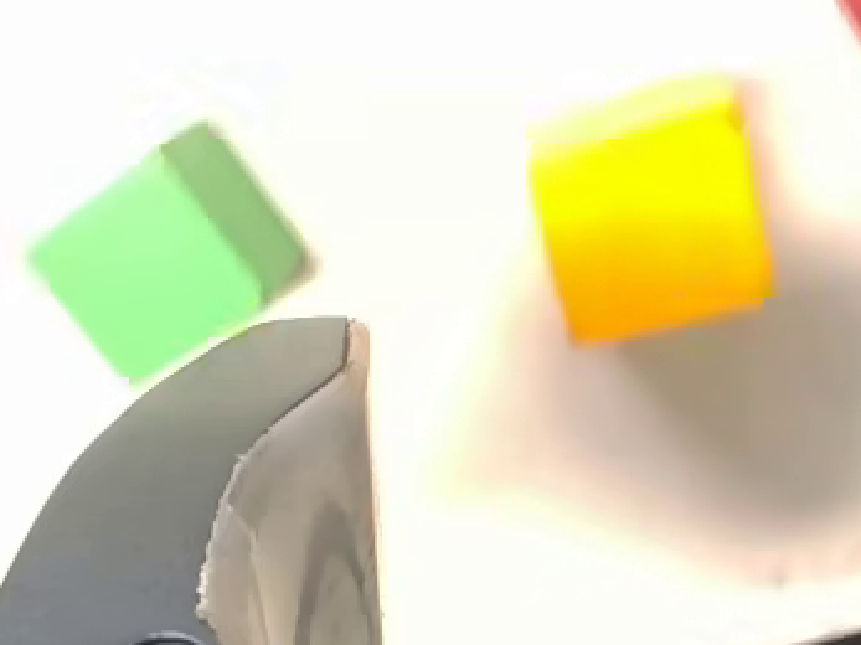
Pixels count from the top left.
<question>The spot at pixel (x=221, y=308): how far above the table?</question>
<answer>Its height is 4.1 cm.</answer>
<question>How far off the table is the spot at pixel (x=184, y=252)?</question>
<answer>It's 4.1 cm up.</answer>
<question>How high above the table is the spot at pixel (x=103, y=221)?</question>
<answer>Its height is 4.1 cm.</answer>
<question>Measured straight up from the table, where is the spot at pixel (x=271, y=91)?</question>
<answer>Its height is 0.0 cm.</answer>
